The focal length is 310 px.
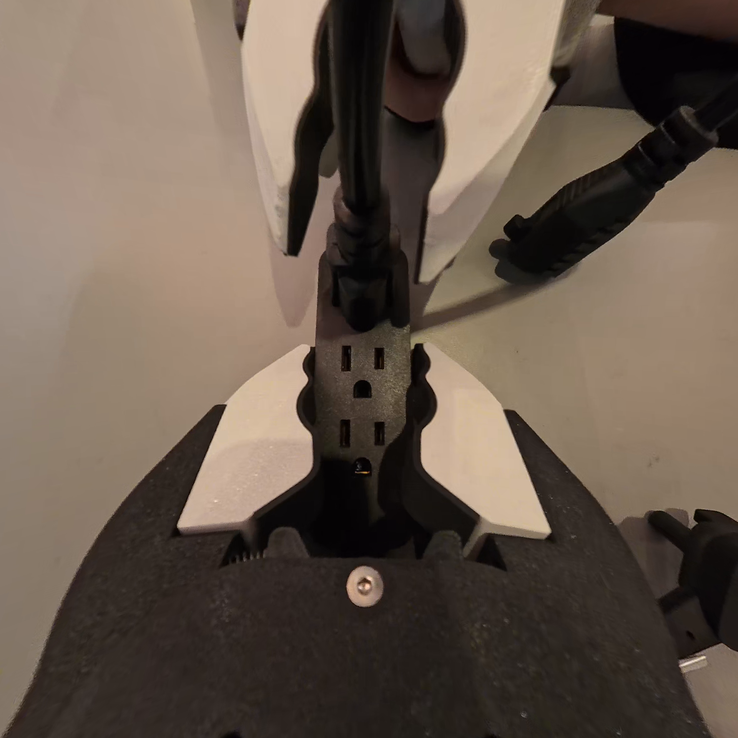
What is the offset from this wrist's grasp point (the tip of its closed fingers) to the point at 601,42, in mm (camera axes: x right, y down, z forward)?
(140, -187, 41)

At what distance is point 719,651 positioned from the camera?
0.397 feet

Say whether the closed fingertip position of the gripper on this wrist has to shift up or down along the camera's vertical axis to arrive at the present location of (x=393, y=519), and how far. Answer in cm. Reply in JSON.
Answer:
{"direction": "down", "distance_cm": 6.2}

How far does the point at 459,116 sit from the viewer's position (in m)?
0.08

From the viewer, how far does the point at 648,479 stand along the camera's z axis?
135mm

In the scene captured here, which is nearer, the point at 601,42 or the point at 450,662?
the point at 450,662

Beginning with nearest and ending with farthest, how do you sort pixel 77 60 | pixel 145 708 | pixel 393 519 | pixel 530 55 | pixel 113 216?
pixel 145 708
pixel 530 55
pixel 393 519
pixel 113 216
pixel 77 60

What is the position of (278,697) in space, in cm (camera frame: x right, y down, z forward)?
(-1.1, 4.1, 3.9)

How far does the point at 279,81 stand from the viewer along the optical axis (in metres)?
0.09

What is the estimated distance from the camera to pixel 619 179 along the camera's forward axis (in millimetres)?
112

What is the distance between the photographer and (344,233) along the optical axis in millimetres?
80

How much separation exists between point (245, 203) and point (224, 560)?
0.17 m

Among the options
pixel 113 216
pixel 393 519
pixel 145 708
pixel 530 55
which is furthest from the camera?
pixel 113 216

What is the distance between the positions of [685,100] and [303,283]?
0.22 metres

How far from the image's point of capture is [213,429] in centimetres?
8.3

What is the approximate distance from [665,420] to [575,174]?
133 mm

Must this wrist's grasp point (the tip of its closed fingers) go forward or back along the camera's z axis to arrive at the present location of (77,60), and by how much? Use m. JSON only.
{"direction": "forward", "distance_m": 0.039}

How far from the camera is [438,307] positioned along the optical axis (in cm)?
15.2

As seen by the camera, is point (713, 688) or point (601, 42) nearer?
point (713, 688)

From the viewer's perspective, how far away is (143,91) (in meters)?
0.18

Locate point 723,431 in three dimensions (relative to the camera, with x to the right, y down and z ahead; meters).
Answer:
(0.159, 0.028, 0.139)

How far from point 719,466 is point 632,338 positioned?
0.07m

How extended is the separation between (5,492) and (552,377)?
247mm

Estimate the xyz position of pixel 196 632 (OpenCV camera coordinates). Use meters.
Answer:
(-0.025, 0.038, 0.044)

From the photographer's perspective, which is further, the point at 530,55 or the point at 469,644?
the point at 530,55

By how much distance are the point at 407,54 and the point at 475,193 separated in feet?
0.29

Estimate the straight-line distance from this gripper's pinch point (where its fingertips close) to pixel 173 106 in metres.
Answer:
0.18
